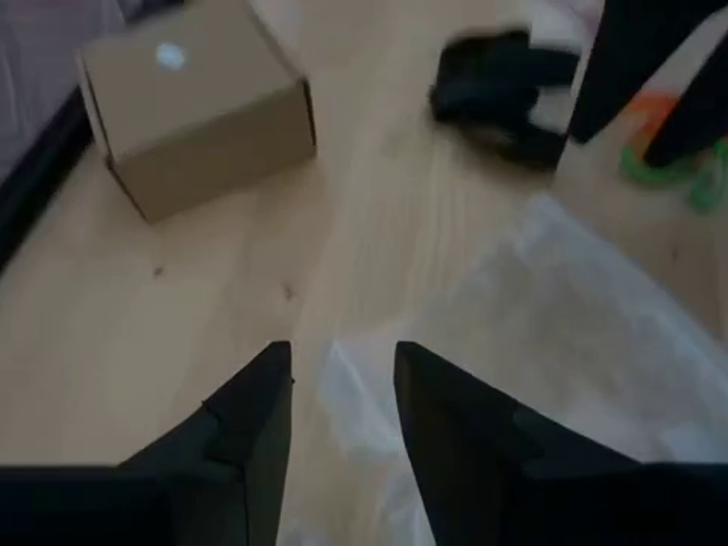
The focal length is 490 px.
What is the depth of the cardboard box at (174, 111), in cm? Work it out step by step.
Actual size ≈ 10.2 cm
Endpoints: (99, 142), (291, 64)
Size in the image = √((291 - 99)² + (142 - 64)²) = 207 px
Depth = focal length × actual size / size in the image = 490 × 10.2 / 207 = 24.1 cm
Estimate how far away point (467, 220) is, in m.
0.243
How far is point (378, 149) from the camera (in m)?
0.276
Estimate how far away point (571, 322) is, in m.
0.209
